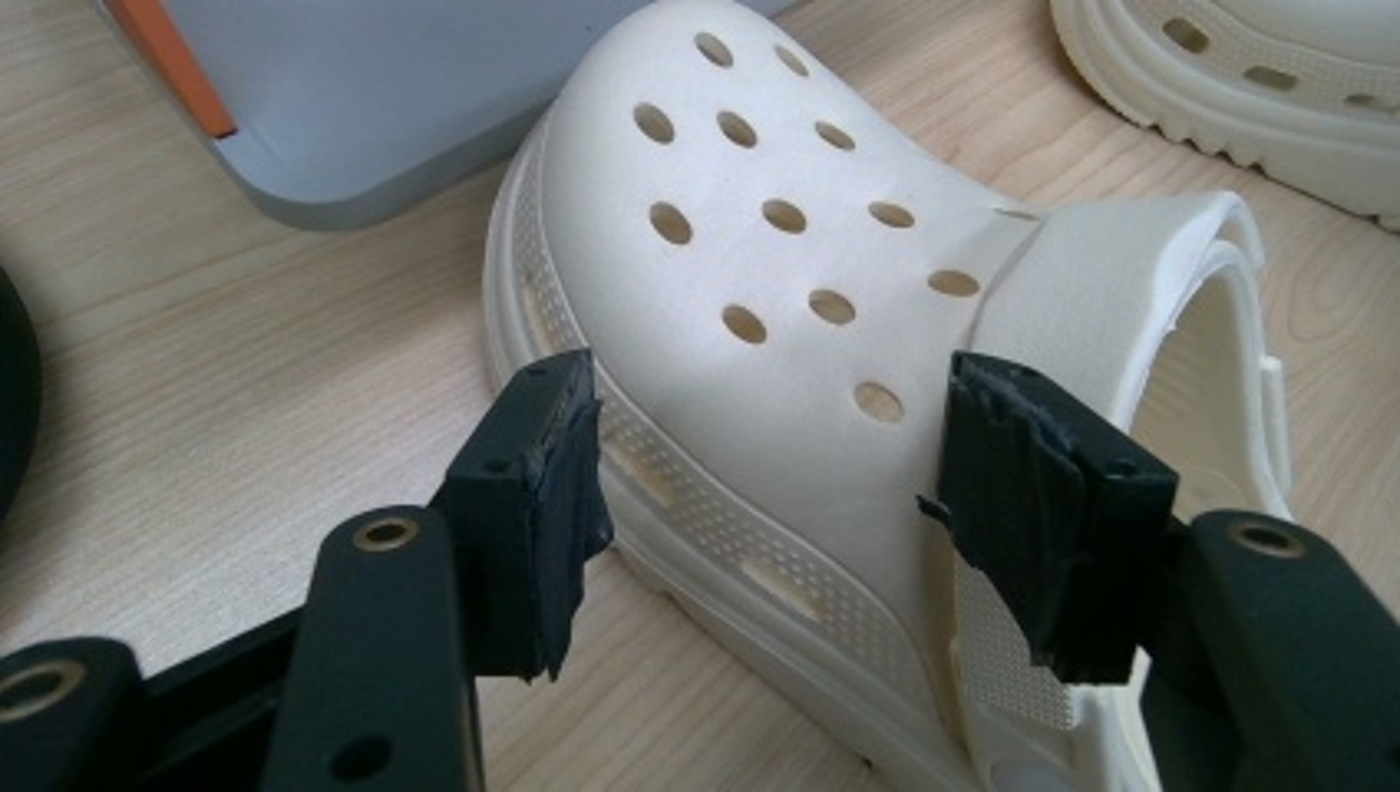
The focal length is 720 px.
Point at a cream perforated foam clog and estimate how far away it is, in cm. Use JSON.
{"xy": [741, 242], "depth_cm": 13.6}
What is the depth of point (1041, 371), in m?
0.10
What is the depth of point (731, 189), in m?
0.14
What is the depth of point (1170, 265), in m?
0.10
